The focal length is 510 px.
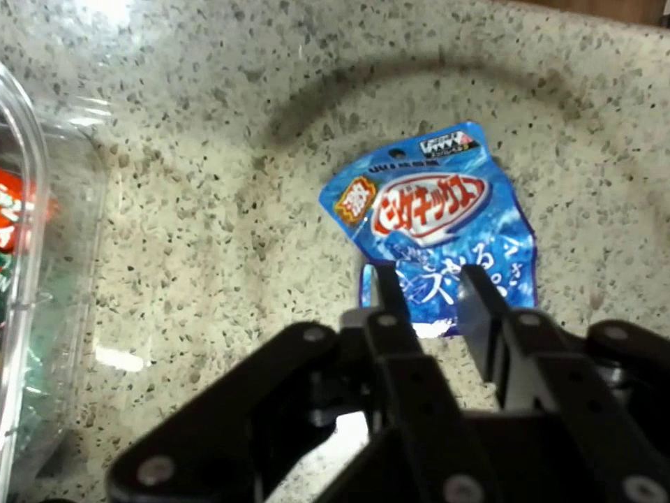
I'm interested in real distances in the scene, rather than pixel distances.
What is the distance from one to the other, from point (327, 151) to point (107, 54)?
0.11 metres

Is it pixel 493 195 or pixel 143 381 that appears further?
pixel 143 381

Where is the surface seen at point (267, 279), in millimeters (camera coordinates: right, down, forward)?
(-32, 13, 242)

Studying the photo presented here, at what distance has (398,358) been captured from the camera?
105mm

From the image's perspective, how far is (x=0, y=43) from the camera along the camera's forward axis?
22.6cm

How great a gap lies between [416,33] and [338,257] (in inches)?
4.25

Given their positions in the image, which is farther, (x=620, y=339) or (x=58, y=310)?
(x=58, y=310)

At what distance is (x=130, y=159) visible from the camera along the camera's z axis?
9.18 inches

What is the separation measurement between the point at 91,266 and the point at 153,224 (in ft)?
0.11

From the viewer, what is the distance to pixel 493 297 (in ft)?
0.49

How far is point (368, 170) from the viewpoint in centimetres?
23.0

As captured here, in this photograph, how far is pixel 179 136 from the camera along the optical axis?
0.764ft

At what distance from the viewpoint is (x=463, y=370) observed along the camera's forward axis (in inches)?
9.91

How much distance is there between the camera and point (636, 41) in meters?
0.24

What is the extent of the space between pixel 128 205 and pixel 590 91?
22.0cm

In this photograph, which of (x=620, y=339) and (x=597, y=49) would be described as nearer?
(x=620, y=339)

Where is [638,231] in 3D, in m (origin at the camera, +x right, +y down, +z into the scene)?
(0.147, -0.010, 0.247)

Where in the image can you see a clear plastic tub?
(34, 237)
